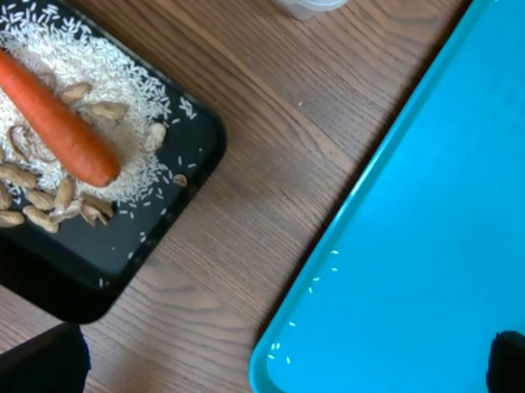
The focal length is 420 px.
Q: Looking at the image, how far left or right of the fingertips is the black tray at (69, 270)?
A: 6.8 inches to the left
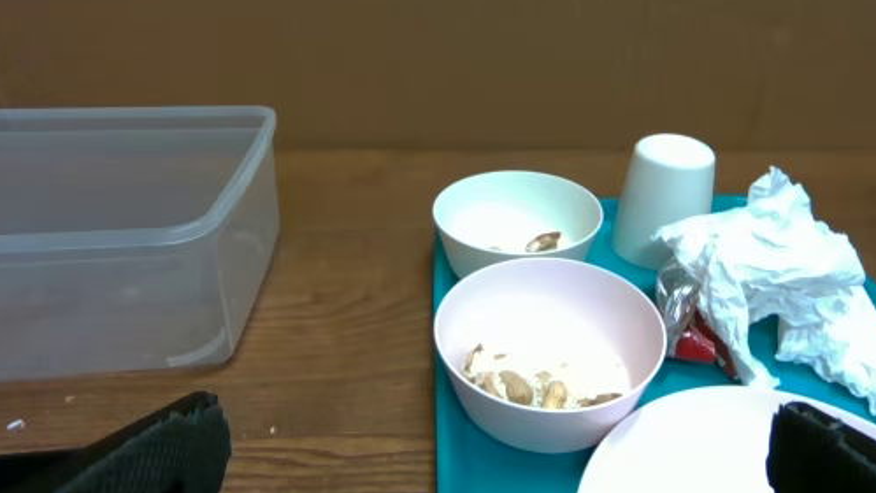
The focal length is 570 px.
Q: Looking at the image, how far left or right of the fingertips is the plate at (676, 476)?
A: 3.3 inches to the right
